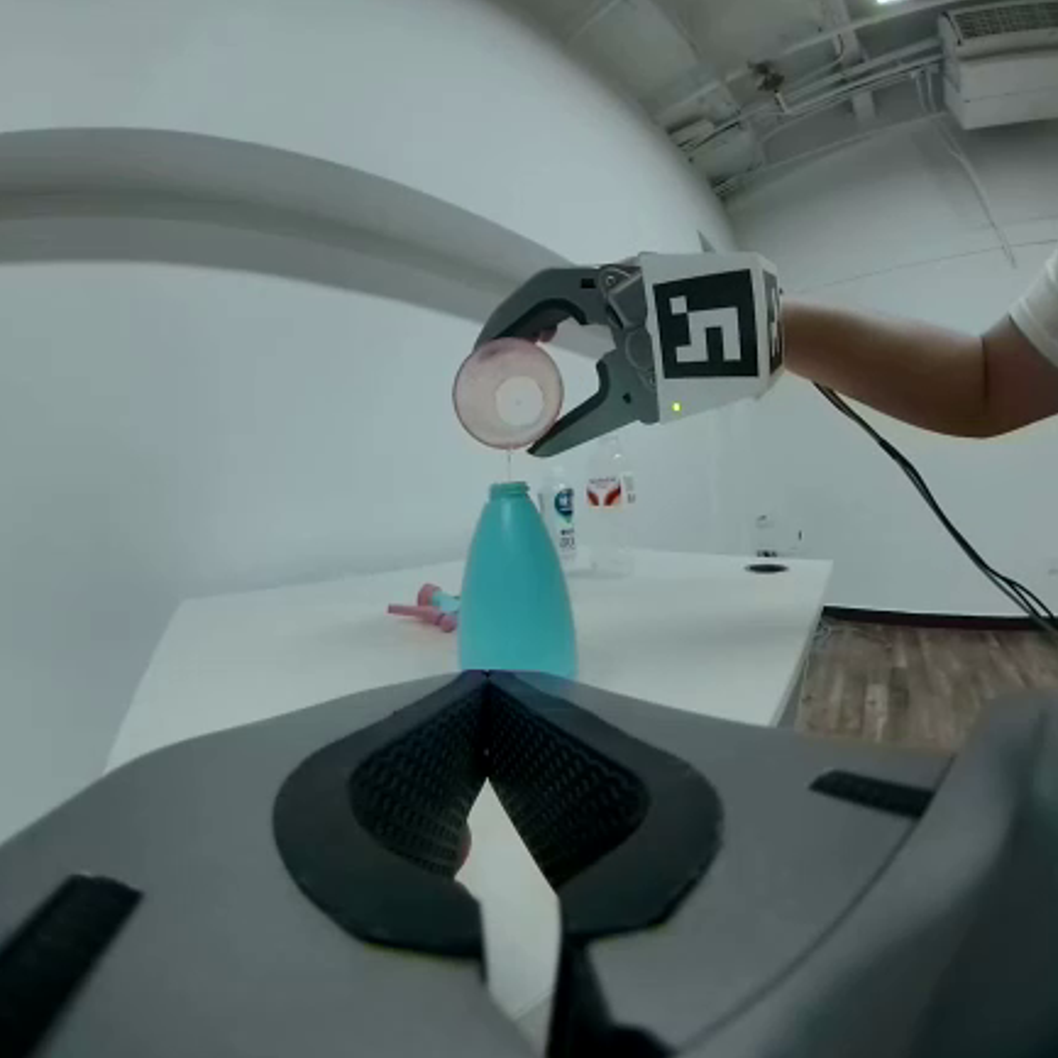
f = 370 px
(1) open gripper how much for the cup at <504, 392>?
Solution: 3.1 in.
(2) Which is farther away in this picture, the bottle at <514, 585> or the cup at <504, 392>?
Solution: The cup.
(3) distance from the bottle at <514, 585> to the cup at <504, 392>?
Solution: 5.3 in.
